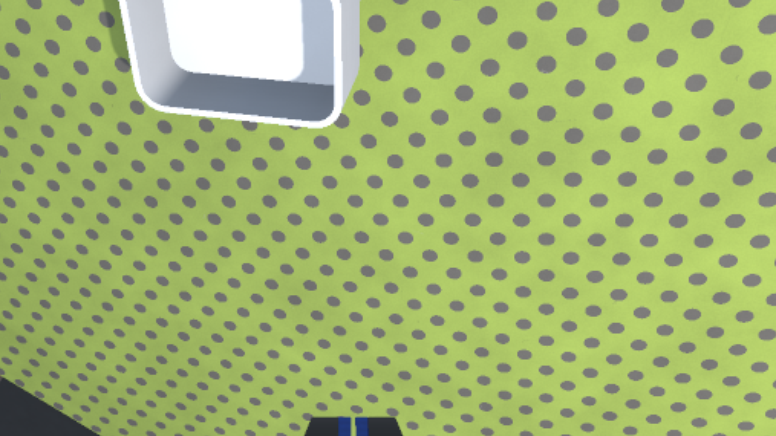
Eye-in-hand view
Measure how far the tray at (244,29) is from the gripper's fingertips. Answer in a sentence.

It measures 9.3 inches.

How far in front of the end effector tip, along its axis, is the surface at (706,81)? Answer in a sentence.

It's 7.7 inches.

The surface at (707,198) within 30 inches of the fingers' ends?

Yep

